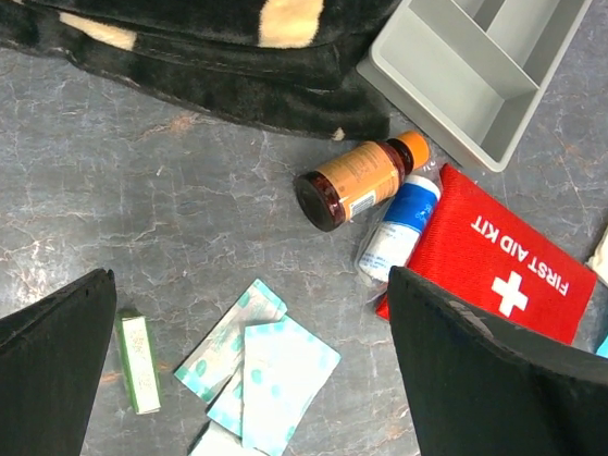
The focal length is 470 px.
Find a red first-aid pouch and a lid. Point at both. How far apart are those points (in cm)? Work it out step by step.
Red first-aid pouch: pixel (483, 255), depth ≈ 37.4 cm
Lid: pixel (412, 139), depth ≈ 34.5 cm
Offset in the image plane ≈ 11.0 cm
Depth offset = 37.4 - 34.5 = 2.9 cm
Straight-line distance = √(offset in the image plane² + depth offset²) = √(11.0² + 2.9²) = 11.4 cm
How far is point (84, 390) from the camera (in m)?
0.119
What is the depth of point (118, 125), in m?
0.317
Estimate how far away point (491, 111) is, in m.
0.405
